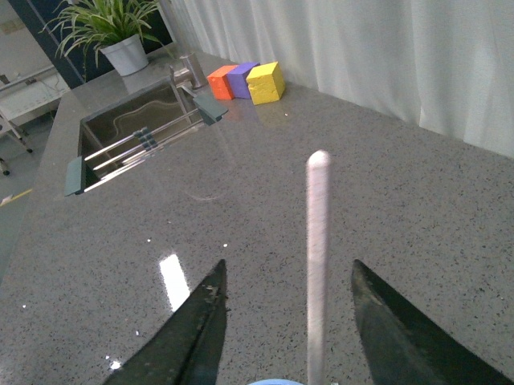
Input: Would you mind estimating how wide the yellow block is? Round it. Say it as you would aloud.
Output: Three inches
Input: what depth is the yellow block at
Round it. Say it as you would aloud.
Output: Twenty-five inches
